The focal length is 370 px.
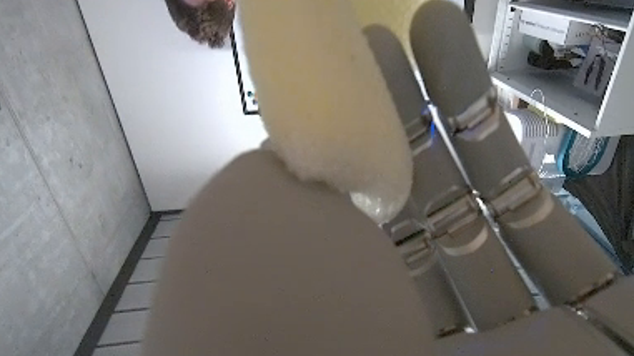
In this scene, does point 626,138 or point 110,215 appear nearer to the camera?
point 626,138

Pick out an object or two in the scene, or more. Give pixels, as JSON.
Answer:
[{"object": "sponge", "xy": [335, 55]}]

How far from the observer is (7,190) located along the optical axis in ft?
4.779

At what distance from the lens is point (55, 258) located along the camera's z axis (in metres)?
1.631

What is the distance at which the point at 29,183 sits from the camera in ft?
5.149

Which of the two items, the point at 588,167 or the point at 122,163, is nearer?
the point at 588,167

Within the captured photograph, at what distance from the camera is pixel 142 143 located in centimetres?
240.1

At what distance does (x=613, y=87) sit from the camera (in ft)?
4.162

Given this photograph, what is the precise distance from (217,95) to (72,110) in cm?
70.5

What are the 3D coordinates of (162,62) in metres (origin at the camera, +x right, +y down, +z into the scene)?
(-0.829, -0.558, 2.230)

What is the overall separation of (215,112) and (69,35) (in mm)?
719

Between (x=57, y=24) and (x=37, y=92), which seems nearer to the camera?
(x=37, y=92)

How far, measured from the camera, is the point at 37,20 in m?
1.794

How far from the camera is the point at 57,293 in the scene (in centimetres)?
159.9

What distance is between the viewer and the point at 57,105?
1.826 meters

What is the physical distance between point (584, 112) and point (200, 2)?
153.2 centimetres

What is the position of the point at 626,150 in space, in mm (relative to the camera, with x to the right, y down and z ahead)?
(1544, -126, 1732)

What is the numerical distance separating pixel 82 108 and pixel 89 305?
88.2 cm
